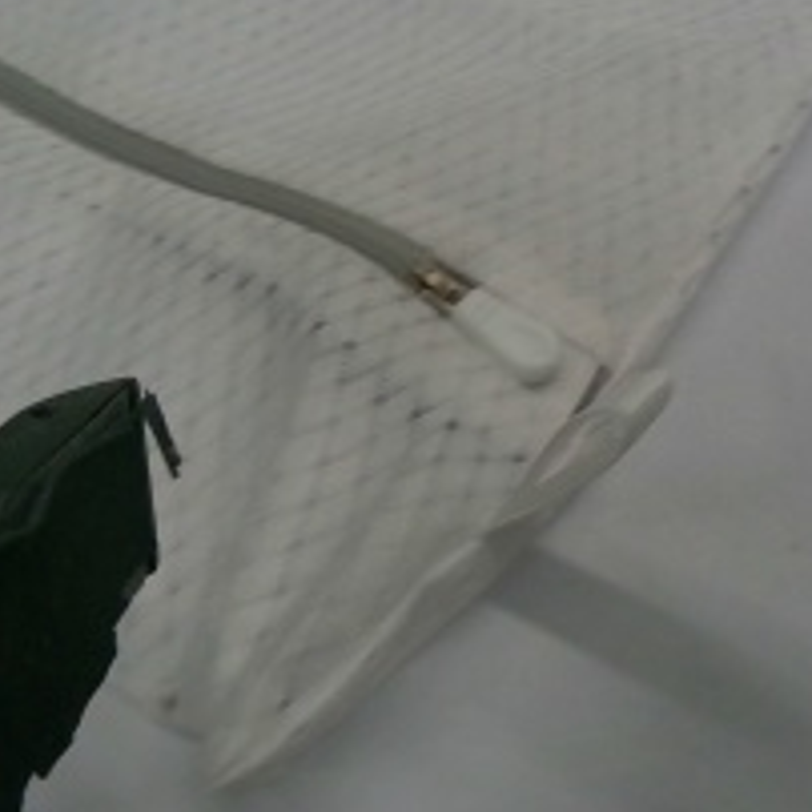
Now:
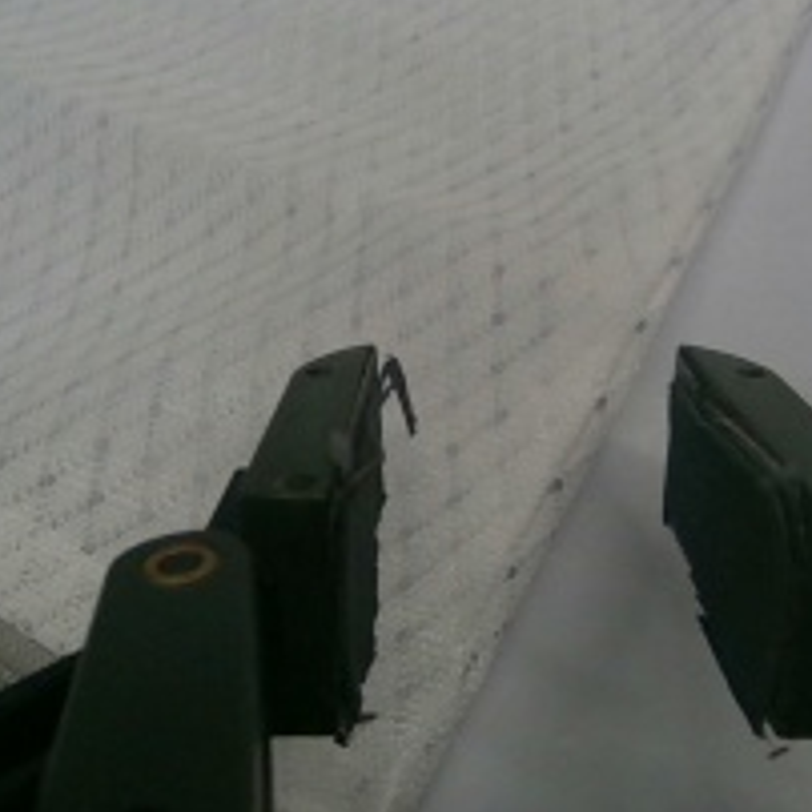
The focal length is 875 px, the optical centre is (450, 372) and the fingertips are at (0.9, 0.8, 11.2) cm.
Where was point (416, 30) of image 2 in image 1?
out of view
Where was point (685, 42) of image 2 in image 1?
out of view
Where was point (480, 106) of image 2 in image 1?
out of view
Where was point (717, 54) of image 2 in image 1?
out of view
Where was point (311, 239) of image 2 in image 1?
[569, 50]
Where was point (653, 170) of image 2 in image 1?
[811, 19]
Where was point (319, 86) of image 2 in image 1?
out of view
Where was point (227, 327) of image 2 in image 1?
[506, 97]
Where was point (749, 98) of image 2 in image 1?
out of view
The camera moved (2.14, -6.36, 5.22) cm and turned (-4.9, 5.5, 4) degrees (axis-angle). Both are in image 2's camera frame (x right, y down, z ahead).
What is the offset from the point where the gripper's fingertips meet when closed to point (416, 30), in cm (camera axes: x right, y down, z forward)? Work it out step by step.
Match in image 1: out of view, so can't triangulate
Depth ≈ 16.6 cm
Right of the camera = (x - centre x) * depth / focal length = (416 - 450) * 16.6 / 875 = -0.6 cm
Down from the camera = (y - centre y) * depth / focal length = (30 - 372) * 16.6 / 875 = -6.5 cm
Offset = (right, down, depth) - fingertips = (-0.6, -6.5, 16.6) - (0.9, 0.8, 11.2) = (-1.5, -7.3, 5.4) cm
Between the fingers? no
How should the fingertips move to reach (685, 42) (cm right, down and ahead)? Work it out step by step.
Match in image 1: out of view, so can't triangulate
Depth ≈ 15.9 cm
Right of the camera = (x - centre x) * depth / focal length = (685 - 450) * 15.9 / 875 = 4.3 cm
Down from the camera = (y - centre y) * depth / focal length = (42 - 372) * 15.9 / 875 = -6.0 cm
Offset = (right, down, depth) - fingertips = (4.3, -6.0, 15.9) - (0.9, 0.8, 11.2) = (3.4, -6.8, 4.7) cm
Between the fingers? no
